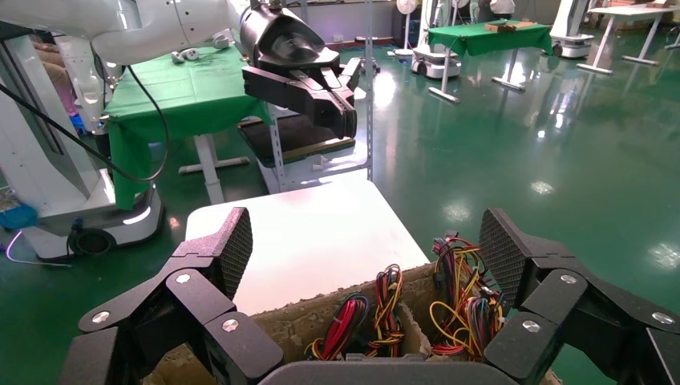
The distance between the lens and point (584, 213) is 209 cm.
The image puts point (466, 301) at a depth of 42 cm.
The range from the camera to point (571, 368) is 129 cm.
The estimated depth of point (245, 295) from the camera is 78 cm.
From the look of it, point (323, 187) is 115 cm from the camera.
Relative to the camera, point (538, 170) sits at a depth of 253 cm.
